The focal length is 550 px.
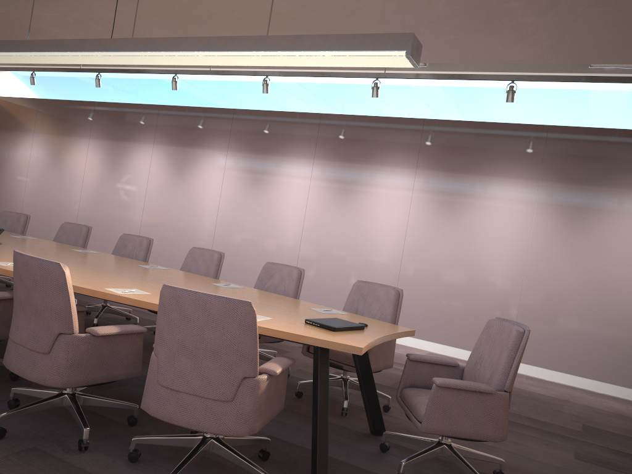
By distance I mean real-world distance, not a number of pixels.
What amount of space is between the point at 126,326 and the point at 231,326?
2.85 ft

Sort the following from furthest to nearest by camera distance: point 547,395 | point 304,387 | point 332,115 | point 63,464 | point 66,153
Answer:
point 66,153, point 332,115, point 547,395, point 304,387, point 63,464

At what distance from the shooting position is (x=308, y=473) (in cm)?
296

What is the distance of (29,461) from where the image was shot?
2610 mm

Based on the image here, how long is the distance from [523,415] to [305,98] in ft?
18.5

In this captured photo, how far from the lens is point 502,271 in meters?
6.80

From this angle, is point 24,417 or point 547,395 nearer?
point 24,417

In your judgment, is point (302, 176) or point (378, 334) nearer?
point (378, 334)

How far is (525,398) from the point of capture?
5.43 meters

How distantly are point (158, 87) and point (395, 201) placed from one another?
511cm

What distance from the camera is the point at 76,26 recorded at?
19.6ft

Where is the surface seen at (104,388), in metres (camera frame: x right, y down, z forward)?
(-1.46, 1.05, 3.78)

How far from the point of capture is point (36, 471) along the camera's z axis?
2.53m

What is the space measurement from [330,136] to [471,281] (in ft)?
9.39

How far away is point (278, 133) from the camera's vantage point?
8341mm

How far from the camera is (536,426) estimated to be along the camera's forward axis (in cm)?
452

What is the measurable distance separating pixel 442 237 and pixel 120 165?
588 cm

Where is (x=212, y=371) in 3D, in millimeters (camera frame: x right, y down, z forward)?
(-468, 607, 2476)

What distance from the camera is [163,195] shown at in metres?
9.24

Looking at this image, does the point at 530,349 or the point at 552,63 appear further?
the point at 530,349

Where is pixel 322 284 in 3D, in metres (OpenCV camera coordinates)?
(0.09, 0.69, 7.86)

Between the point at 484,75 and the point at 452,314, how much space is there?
2.98m

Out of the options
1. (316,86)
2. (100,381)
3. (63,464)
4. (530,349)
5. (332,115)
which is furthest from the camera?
(316,86)
